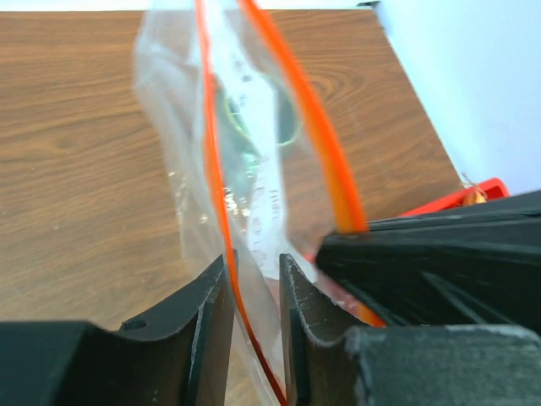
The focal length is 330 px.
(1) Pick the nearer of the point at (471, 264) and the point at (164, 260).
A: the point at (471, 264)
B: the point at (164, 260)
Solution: A
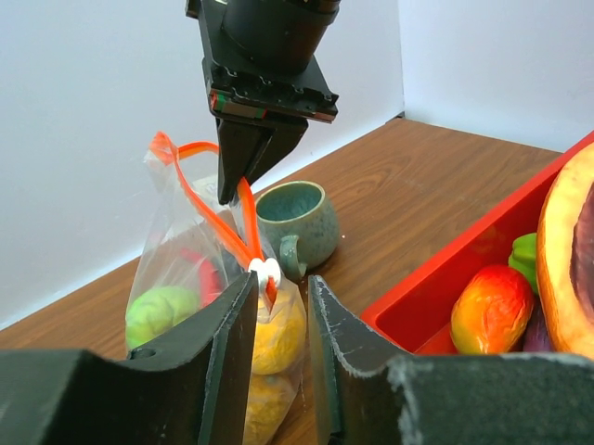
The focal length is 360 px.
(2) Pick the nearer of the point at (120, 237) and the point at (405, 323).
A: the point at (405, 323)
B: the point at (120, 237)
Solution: A
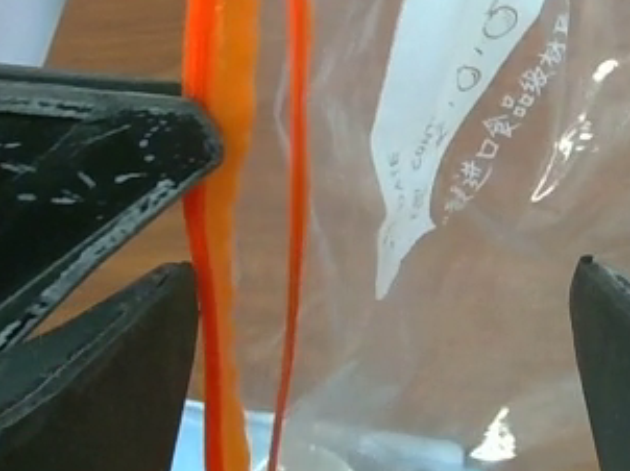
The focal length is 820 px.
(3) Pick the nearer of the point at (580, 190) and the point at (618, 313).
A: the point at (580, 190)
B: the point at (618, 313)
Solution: B
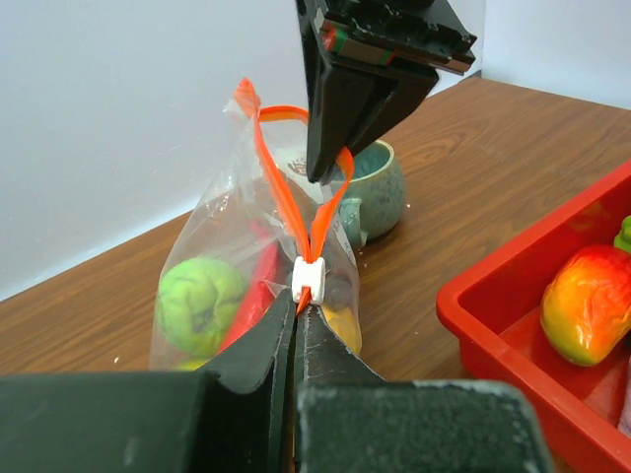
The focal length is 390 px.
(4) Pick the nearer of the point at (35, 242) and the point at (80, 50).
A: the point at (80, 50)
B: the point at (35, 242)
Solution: A
